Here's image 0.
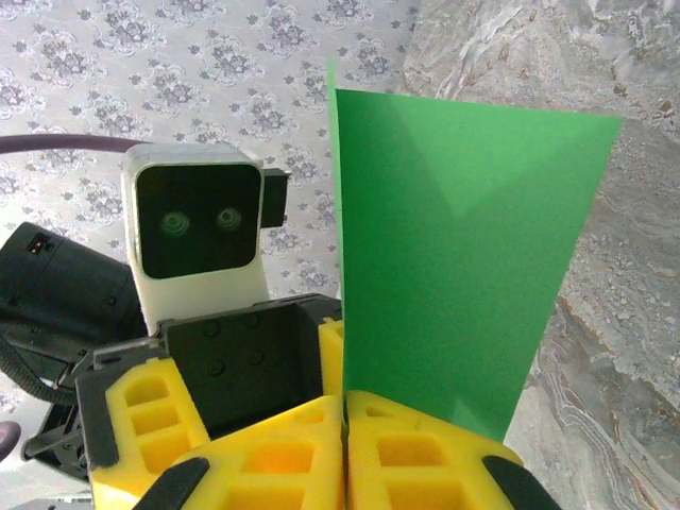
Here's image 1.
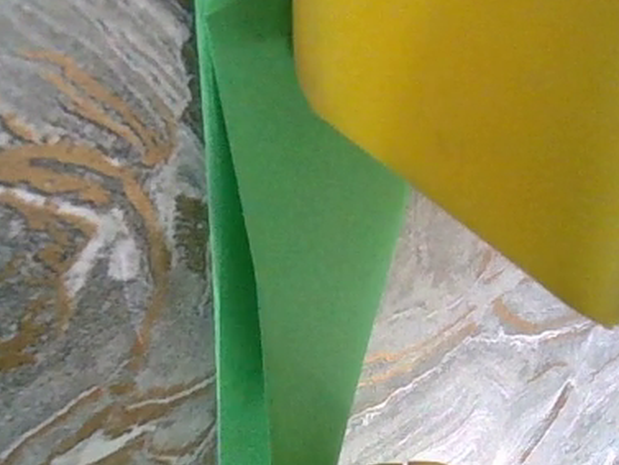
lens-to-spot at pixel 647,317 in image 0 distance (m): 0.20
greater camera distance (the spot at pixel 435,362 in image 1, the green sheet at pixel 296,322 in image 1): spot at pixel 435,362 in image 1
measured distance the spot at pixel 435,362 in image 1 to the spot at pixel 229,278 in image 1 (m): 0.05
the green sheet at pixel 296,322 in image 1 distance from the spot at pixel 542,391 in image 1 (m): 0.09
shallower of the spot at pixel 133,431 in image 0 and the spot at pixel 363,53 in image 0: spot at pixel 133,431 in image 0
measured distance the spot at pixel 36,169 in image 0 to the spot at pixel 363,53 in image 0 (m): 0.47
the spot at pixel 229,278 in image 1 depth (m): 0.08
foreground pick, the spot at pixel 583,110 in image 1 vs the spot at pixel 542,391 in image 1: spot at pixel 583,110 in image 1
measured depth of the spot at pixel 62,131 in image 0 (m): 0.54
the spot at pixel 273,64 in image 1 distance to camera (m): 0.07
